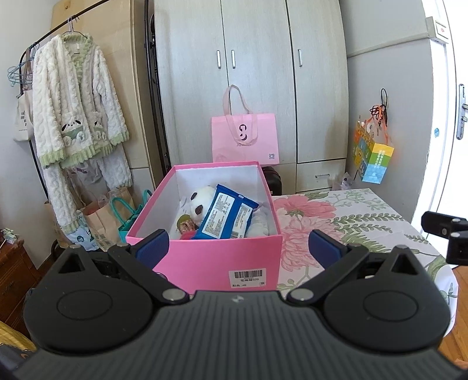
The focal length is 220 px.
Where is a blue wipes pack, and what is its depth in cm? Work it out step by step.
Location: (228, 219)
Opposite edges: (208, 212), (246, 230)
Span in the image = √((246 - 208)² + (230 - 212)²) = 42 px
True span ≈ 7.0 cm
Distance = focal length × true span / span in the image = 220 × 7.0 / 42 = 36.7 cm
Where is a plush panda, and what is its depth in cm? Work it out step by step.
Location: (202, 198)
Opposite edges: (192, 220), (206, 186)
Span in the image = √((206 - 192)² + (220 - 186)²) = 37 px
True span ≈ 6.9 cm
Distance = focal length × true span / span in the image = 220 × 6.9 / 37 = 41.0 cm
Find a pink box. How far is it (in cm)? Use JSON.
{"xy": [194, 265], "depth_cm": 26.1}
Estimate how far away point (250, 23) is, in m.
0.898
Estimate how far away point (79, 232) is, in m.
1.008
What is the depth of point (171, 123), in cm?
106.8
